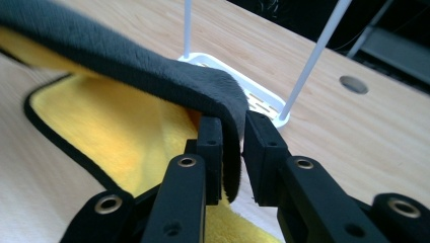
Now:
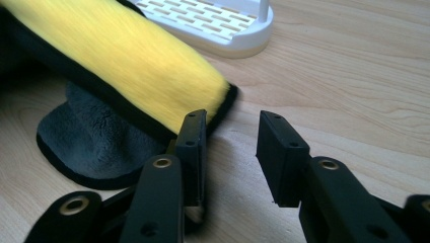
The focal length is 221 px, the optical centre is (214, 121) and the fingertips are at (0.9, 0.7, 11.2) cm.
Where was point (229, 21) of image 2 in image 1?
[255, 108]
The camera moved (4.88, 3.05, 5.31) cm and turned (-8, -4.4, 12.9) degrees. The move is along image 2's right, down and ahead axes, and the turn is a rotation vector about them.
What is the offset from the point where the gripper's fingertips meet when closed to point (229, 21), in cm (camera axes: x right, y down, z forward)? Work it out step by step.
Match in image 1: (255, 108)
Lens distortion: small
Without the rotation = (255, 108) rotated by (8, 4.4, -12.9) degrees = (266, 65)
Shift in y = 65 - 21 = 44 px
Pixels from centre = 65 - 121 = -56 px
Depth = (focal length * move down - pixels from centre * move ahead) / shift = (221 * 3.05 - (-56) * 5.31) / 44 = (674.05 - (-297.36)) / 44 = 971.41 / 44 = 22.1 cm
Right of the camera = (x - centre x) * depth / focal length = (229 - 214) * 22.1 / 221 = 1.5 cm
Down from the camera = (y - centre y) * depth / focal length = (21 - 121) * 22.1 / 221 = -10.0 cm
From the fingertips = (right, down, depth) - fingertips = (1.5, -10.0, 22.1) - (0.9, 0.7, 11.2) = (0.6, -10.7, 10.9) cm
If I closed now, would that point be between the fingertips? no
